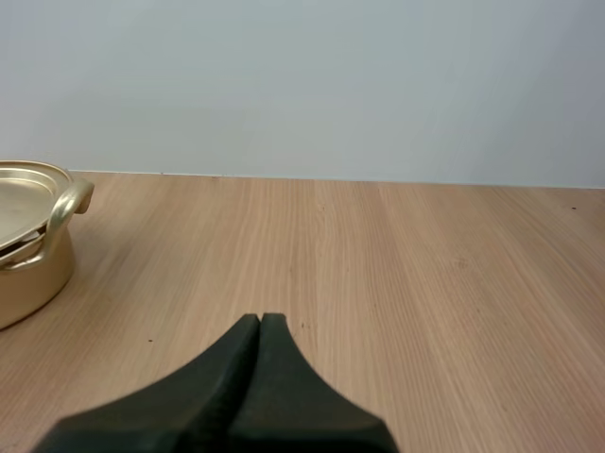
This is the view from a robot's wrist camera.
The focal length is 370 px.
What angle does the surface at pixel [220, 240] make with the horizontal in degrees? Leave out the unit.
0
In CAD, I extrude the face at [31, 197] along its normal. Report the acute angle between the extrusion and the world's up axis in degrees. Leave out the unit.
5
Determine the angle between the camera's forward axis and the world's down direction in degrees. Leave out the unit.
56
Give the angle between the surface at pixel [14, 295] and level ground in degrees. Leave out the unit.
78
